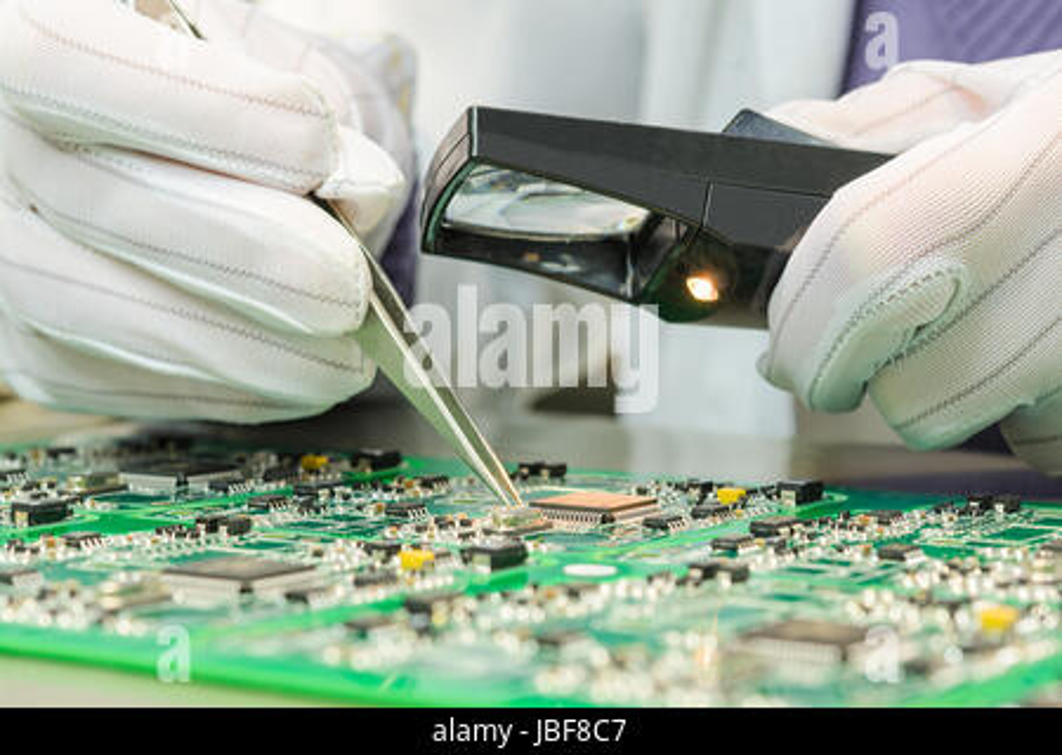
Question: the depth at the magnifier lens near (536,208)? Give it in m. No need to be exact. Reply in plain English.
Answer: Roughly 0.42 m.

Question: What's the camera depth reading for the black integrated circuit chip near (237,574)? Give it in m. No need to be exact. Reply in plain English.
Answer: 0.32 m from the camera.

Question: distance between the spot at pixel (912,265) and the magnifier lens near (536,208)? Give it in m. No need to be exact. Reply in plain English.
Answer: The distance is about 0.08 m.

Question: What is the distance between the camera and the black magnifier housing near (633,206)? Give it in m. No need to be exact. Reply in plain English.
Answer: The black magnifier housing near (633,206) sits about 0.40 m away.

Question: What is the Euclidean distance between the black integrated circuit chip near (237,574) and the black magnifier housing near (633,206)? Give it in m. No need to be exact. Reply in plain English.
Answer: The distance is about 0.13 m.

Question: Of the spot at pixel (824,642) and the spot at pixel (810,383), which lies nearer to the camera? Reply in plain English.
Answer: The spot at pixel (824,642) is closest.

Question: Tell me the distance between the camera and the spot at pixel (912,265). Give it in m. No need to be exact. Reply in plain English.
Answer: About 0.38 m from the camera.

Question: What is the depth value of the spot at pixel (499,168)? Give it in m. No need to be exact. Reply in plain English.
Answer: Estimated at 0.39 m.

